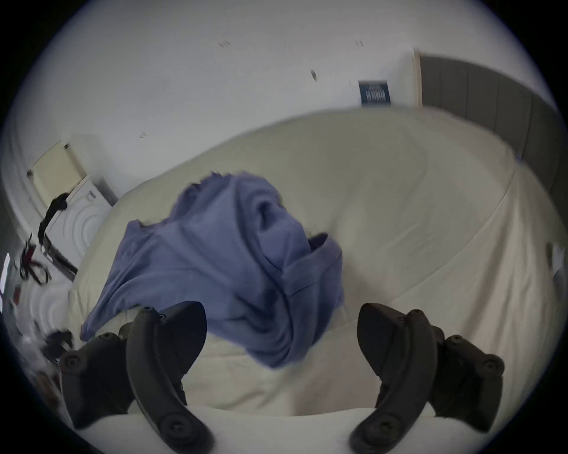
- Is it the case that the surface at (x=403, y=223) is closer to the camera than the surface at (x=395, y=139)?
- Yes
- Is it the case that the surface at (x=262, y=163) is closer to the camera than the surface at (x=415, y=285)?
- No
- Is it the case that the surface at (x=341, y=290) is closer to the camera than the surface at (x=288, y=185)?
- Yes
